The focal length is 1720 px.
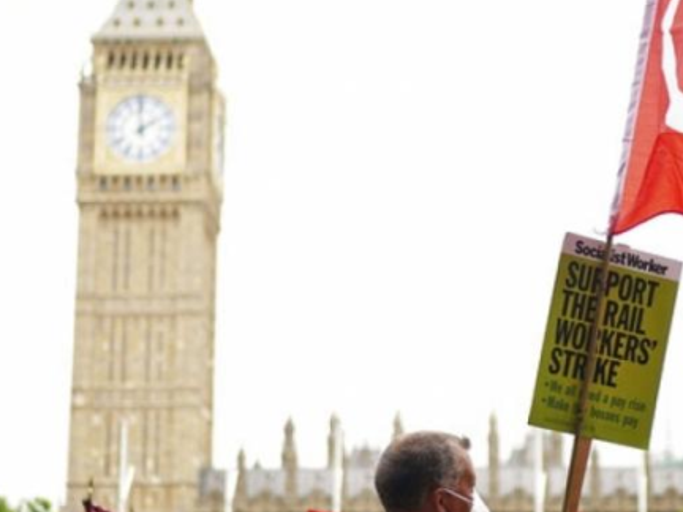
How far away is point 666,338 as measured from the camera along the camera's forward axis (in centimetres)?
455

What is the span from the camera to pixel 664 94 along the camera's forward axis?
532 cm

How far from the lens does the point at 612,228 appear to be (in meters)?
4.40

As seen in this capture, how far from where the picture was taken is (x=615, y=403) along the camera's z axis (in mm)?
4509
